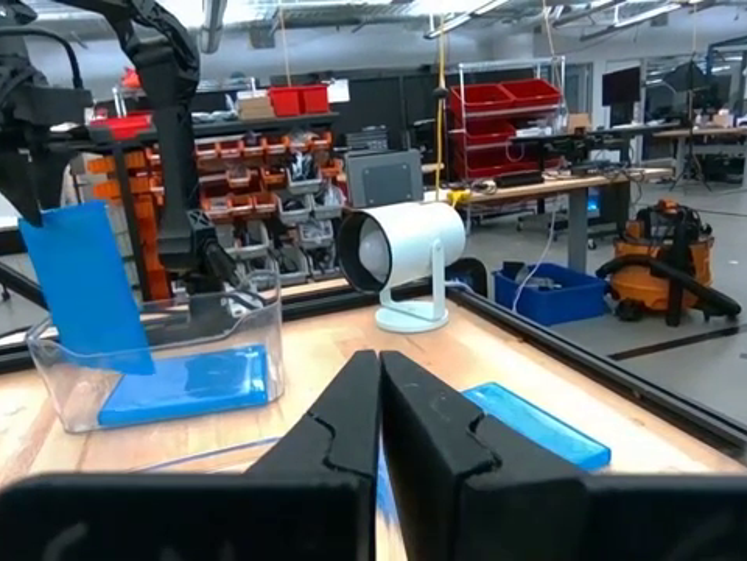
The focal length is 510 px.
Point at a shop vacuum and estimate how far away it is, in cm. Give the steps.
Location: (657, 270)
Edges: (638, 212), (679, 320)
Size in the image = sqrt((679 - 638)^2 + (320 - 212)^2) = 116 px
Actual size ≈ 57.2 cm
Depth = focal length * actual size / size in the image = 510 * 57.2 / 116 = 251.5 cm
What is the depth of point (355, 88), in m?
4.495
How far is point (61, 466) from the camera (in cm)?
44.7
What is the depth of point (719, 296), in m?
2.406
